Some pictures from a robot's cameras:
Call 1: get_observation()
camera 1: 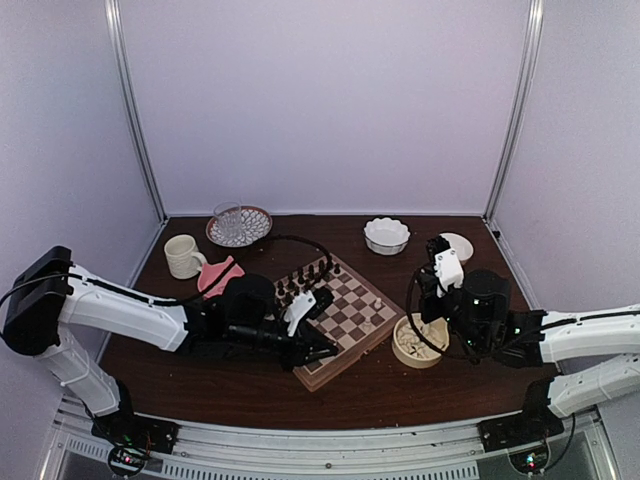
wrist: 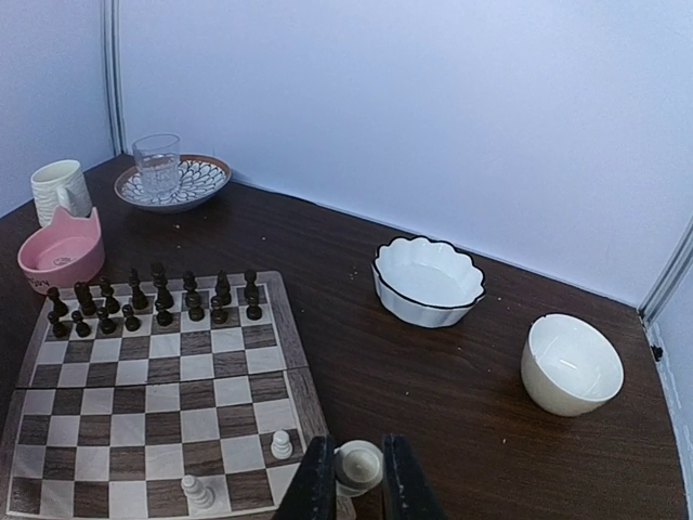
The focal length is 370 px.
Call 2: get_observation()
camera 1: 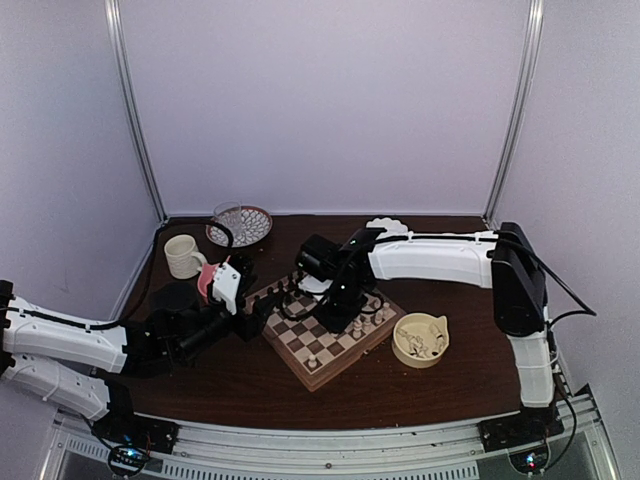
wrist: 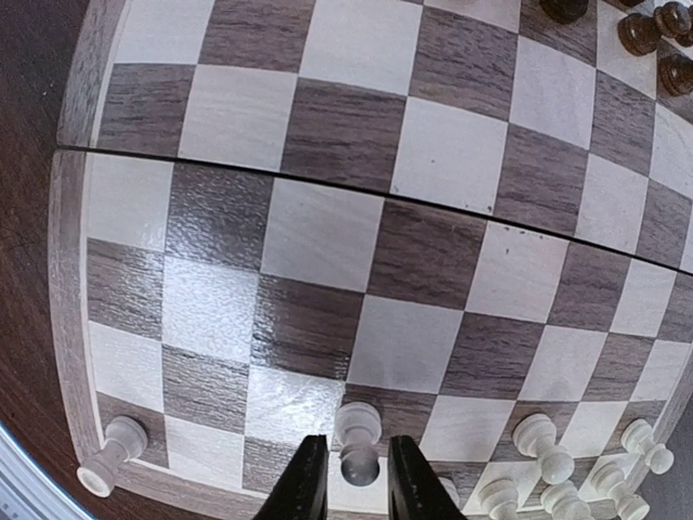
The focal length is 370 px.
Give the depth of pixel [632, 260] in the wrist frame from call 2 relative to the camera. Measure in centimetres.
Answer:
10.5 cm
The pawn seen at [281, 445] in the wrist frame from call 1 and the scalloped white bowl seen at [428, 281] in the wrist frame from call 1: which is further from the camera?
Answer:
The scalloped white bowl
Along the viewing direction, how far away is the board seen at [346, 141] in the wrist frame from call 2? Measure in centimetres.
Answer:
9.6 cm
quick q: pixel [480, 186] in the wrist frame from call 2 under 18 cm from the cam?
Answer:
Yes
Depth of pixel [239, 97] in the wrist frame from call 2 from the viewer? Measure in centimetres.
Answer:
9.3 cm
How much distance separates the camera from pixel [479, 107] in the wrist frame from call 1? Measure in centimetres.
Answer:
47.9 cm
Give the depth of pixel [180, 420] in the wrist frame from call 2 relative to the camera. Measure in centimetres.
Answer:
11.3 cm
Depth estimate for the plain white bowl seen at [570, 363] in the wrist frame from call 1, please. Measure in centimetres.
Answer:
35.1 cm
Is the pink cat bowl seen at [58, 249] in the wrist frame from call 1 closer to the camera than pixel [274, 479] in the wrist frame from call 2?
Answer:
No
